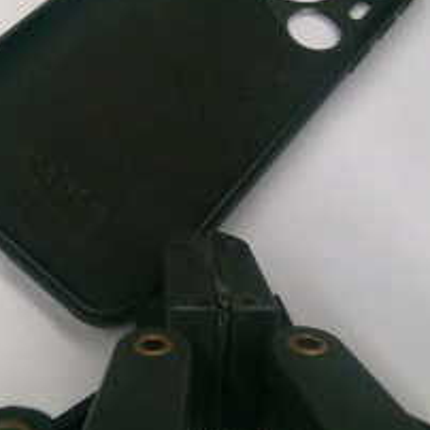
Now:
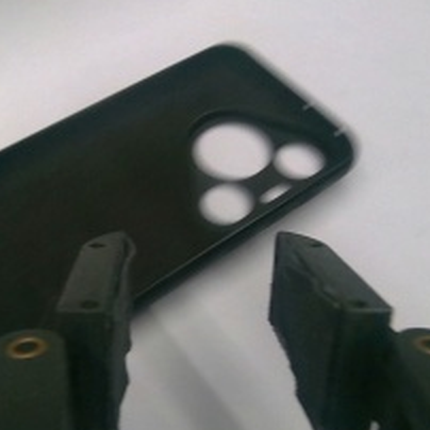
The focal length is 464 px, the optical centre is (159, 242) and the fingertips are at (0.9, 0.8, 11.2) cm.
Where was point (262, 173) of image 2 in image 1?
out of view
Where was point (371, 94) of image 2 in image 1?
out of view
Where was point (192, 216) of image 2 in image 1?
[286, 45]
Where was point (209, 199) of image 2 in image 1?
[296, 25]
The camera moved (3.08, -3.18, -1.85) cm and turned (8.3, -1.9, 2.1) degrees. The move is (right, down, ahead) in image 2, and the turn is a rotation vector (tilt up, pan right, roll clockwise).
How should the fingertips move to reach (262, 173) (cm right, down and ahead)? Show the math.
Same point in image 1: out of view, so can't triangulate
Estimated depth ≈ 18.0 cm
Right of the camera = (x - centre x) × depth / focal length = (262 - 159) × 18.0 / 464 = 4.0 cm
Down from the camera = (y - centre y) × depth / focal length = (173 - 242) × 18.0 / 464 = -2.7 cm
From the fingertips = (right, down, depth) - fingertips = (4.0, -2.7, 18.0) - (0.9, 0.8, 11.2) = (3.1, -3.5, 6.8) cm
Would the fingertips close on that exact spot? no
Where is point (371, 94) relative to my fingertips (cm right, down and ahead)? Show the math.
Same point in image 1: out of view, so can't triangulate
Estimated depth ≈ 20.4 cm
Right of the camera = (x - centre x) × depth / focal length = (371 - 159) × 20.4 / 464 = 9.3 cm
Down from the camera = (y - centre y) × depth / focal length = (94 - 242) × 20.4 / 464 = -6.5 cm
From the fingertips = (right, down, depth) - fingertips = (9.3, -6.5, 20.4) - (0.9, 0.8, 11.2) = (8.4, -7.3, 9.2) cm
Would the fingertips close on that exact spot? no
